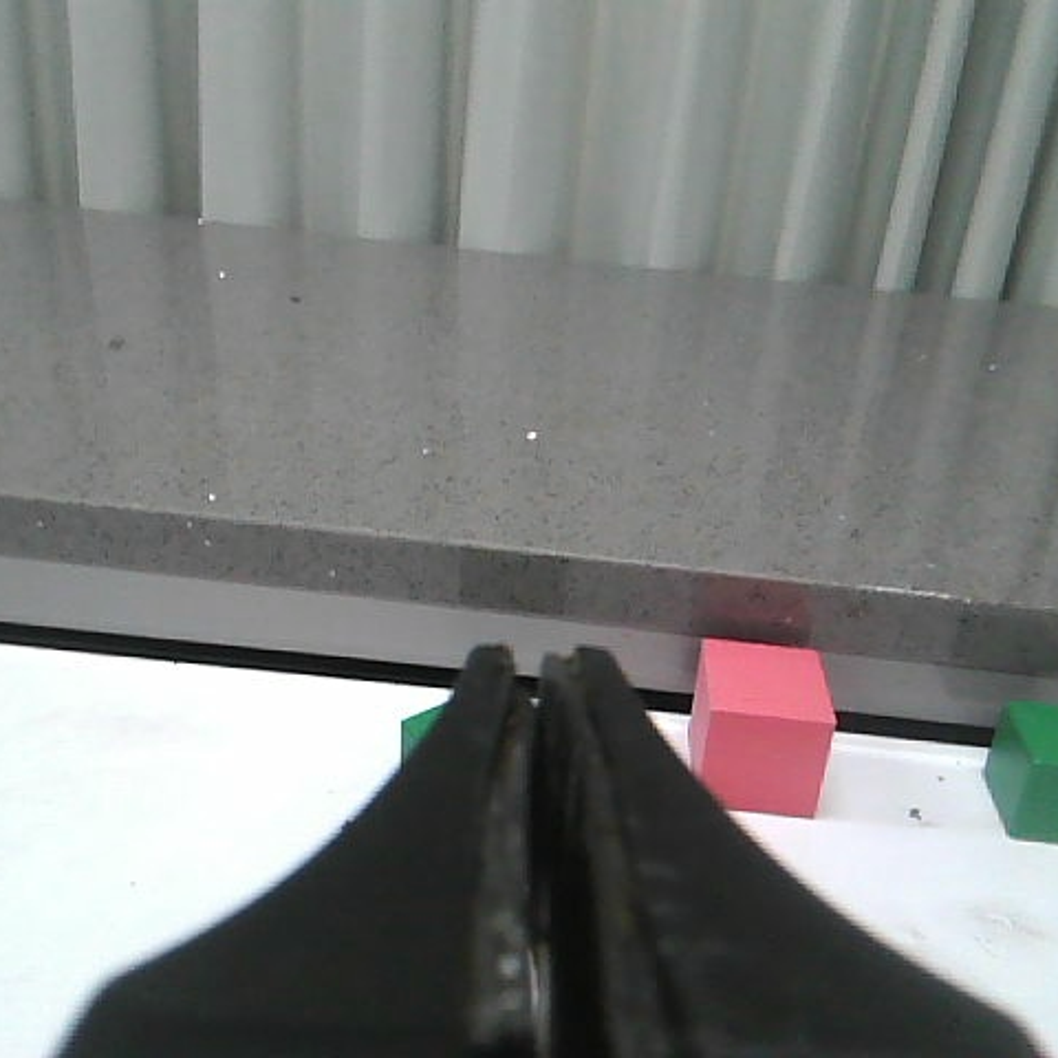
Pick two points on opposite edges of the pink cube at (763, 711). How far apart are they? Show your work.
True size ≈ 8.0 cm
Edges: (752, 809), (771, 647)
Size in pixels = √((771 − 752)² + (809 − 647)²) = 163 px
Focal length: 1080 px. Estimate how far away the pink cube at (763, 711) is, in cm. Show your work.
Distance = focal length × true size ÷ size in pixels = 1080 × 8.0 ÷ 163 = 53.0 cm
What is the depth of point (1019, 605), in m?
0.55
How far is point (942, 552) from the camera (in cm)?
59.9
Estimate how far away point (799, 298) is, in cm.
106.5
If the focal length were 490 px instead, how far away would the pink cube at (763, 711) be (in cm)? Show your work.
Distance = focal length × true size ÷ size in pixels = 490 × 8.0 ÷ 163 = 24.0 cm
